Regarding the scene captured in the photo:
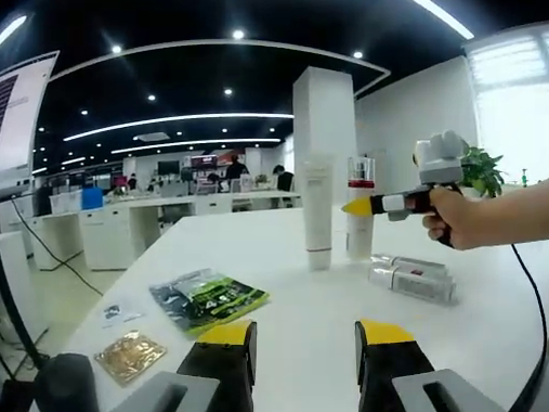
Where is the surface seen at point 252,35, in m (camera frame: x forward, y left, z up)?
(2.202, 0.331, 2.055)

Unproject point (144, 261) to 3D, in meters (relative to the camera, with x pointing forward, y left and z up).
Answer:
(0.411, 0.273, -0.110)

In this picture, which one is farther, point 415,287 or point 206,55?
point 206,55

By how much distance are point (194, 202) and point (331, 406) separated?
2456mm

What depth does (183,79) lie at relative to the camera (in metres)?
3.110

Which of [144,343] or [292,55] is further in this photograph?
[292,55]

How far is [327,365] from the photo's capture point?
146 millimetres

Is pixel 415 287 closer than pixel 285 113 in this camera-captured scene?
Yes

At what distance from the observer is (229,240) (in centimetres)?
57.9

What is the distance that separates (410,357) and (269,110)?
512.7cm

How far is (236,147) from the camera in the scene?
5.612 m

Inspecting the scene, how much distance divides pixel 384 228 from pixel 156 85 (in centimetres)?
400.9

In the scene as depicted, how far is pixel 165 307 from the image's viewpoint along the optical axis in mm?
242

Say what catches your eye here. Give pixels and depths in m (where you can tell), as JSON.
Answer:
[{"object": "green packet", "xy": [206, 296], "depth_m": 0.274}, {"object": "gold foil sachet", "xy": [127, 355]}, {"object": "white table", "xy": [304, 309], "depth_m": 0.239}, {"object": "red label", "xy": [417, 271], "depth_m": 0.246}, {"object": "tall white tube", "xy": [317, 213], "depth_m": 0.349}]

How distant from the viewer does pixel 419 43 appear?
187.7 centimetres

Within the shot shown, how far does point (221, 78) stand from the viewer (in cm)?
326.4

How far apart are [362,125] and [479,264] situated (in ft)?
12.939

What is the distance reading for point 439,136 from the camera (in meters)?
0.241
